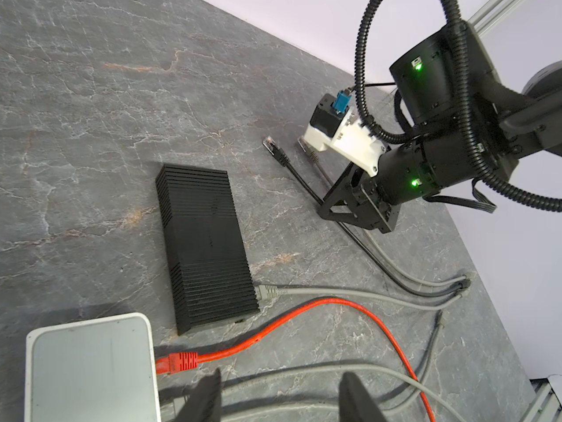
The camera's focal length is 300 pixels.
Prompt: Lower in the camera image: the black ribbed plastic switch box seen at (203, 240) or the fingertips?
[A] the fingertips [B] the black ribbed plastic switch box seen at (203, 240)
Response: A

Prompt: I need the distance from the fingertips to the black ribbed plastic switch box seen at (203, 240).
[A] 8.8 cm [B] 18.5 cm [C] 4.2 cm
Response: B

